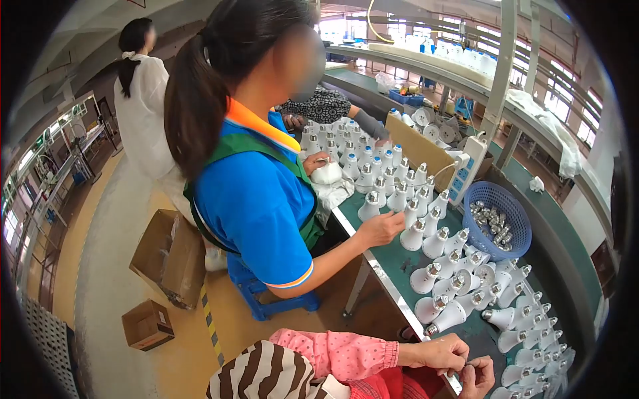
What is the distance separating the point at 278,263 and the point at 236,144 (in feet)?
0.643

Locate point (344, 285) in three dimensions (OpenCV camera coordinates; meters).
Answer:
(0.164, 0.460, 1.063)

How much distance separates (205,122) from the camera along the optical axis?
202 mm

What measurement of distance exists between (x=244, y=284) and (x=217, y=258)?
1.873 ft

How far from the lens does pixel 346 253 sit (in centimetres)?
43.8

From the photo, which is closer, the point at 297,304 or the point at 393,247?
the point at 393,247

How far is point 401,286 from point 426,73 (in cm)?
65.3

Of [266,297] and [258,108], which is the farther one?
[266,297]

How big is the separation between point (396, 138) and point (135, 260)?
1.686m

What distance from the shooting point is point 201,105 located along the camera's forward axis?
188mm

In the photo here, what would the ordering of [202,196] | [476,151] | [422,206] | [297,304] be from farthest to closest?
[297,304] → [422,206] → [476,151] → [202,196]

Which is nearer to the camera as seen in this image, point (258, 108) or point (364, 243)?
point (258, 108)

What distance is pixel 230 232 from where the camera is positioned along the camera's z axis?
0.957 feet

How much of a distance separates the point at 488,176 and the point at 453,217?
33.7 centimetres

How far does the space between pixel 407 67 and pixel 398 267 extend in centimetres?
67.7

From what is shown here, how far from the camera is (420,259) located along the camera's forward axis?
46.6 centimetres

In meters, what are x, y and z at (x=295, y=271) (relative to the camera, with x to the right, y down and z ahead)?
(-0.034, 0.121, 0.346)

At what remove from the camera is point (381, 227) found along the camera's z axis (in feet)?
1.433

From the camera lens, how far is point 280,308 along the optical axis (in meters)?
0.932

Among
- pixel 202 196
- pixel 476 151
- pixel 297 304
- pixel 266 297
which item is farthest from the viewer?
pixel 297 304

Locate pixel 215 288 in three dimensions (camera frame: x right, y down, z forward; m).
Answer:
(-0.668, 0.573, 1.171)

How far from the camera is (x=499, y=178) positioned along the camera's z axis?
0.594 meters

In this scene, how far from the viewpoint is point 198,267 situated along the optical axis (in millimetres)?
1187
